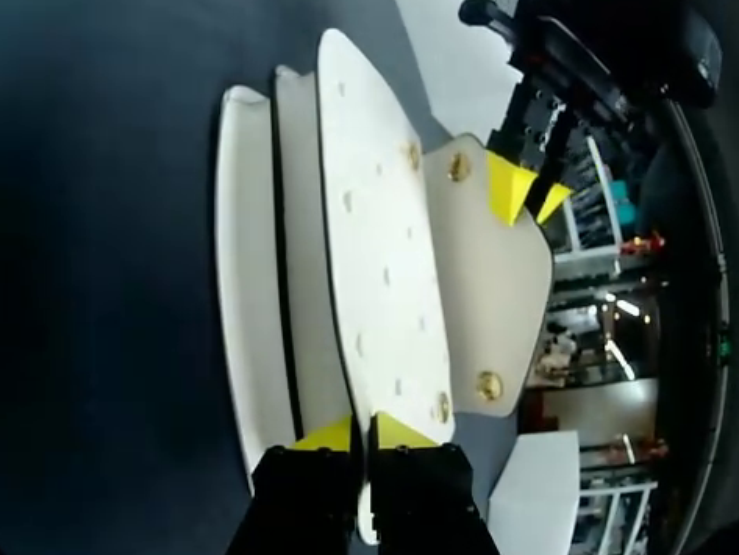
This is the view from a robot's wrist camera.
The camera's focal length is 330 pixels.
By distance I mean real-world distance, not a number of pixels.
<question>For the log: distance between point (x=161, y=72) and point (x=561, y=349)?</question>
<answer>about 4.914 m</answer>
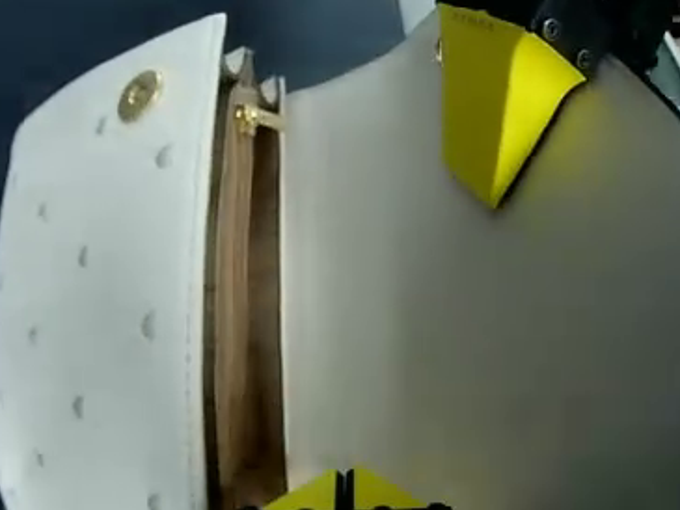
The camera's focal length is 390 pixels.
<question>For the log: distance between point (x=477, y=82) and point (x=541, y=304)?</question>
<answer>about 0.047 m</answer>
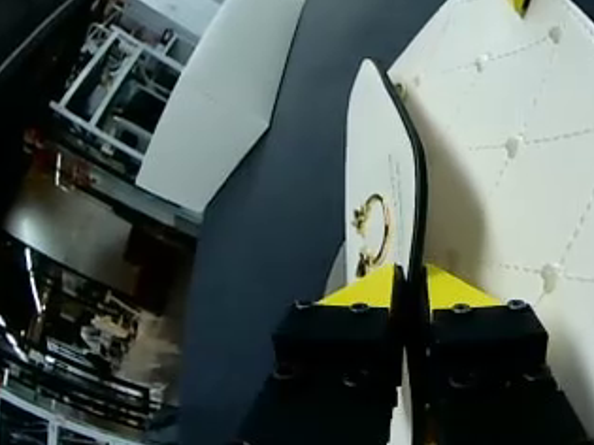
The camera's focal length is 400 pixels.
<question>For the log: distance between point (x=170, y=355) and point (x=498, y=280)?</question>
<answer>about 4.907 m</answer>
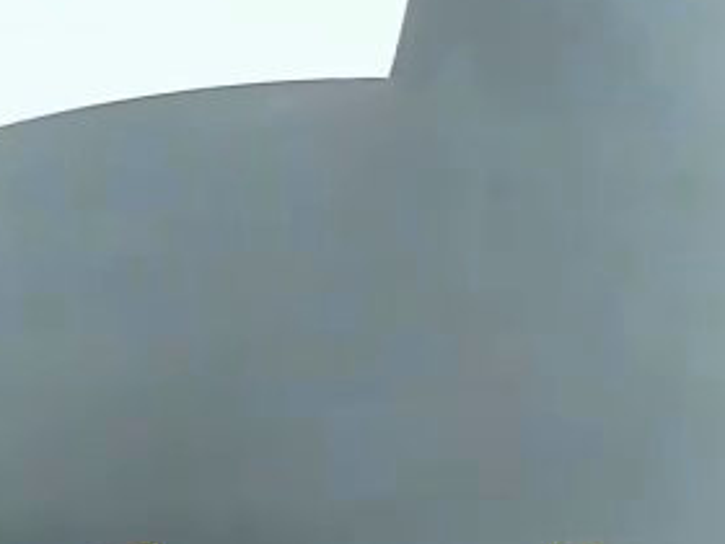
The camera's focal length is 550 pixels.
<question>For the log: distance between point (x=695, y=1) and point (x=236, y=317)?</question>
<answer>about 0.560 m</answer>
